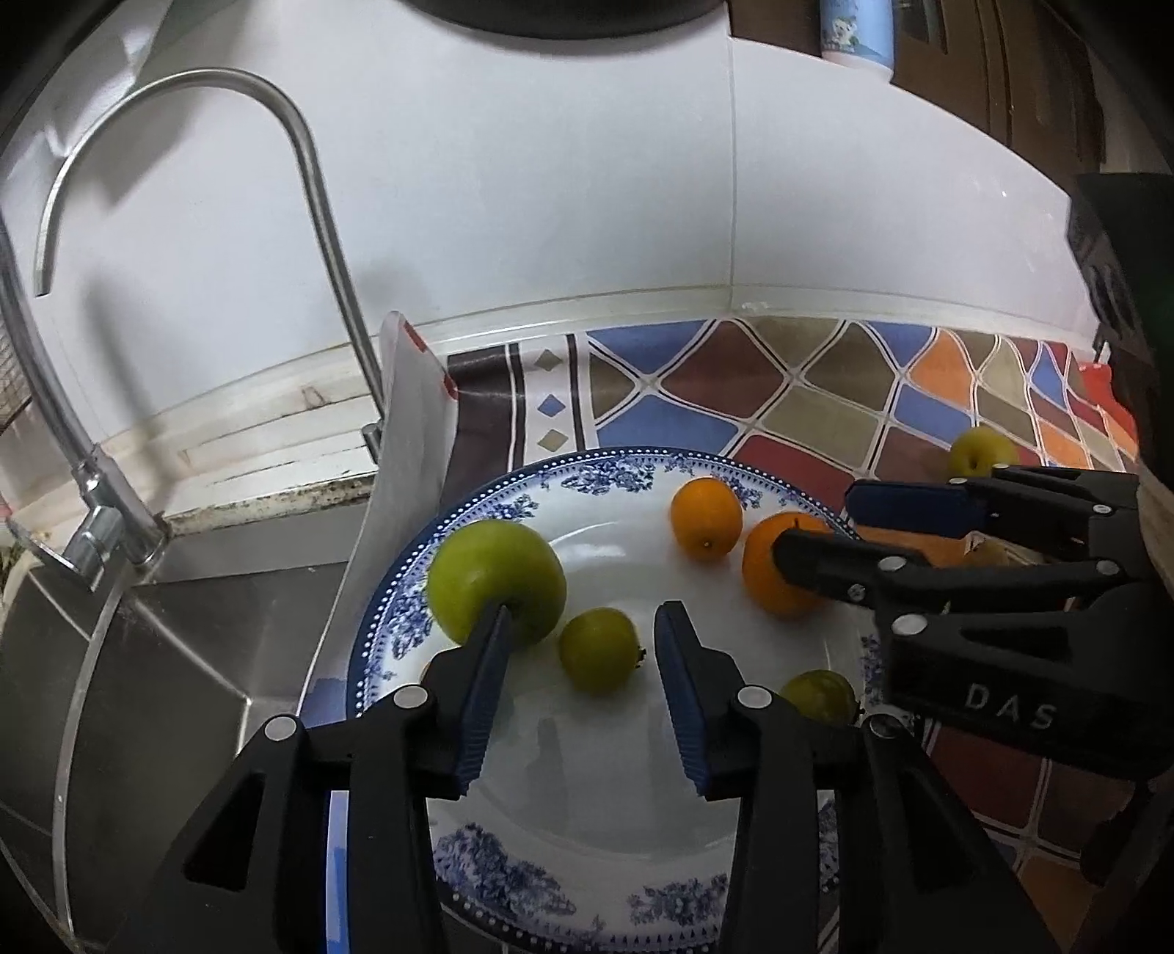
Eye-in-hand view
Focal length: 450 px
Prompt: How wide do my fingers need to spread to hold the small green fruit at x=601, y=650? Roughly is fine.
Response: 3 cm

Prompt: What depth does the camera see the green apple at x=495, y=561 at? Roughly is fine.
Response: 14 cm

